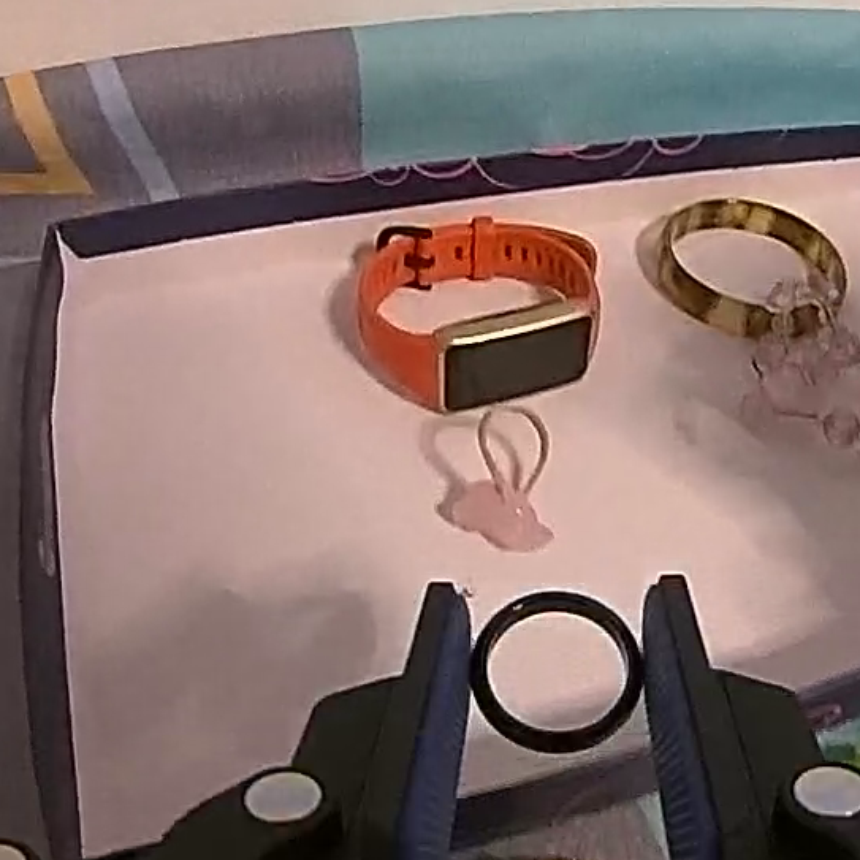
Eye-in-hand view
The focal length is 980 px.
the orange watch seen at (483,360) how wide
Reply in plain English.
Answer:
About 62 millimeters.
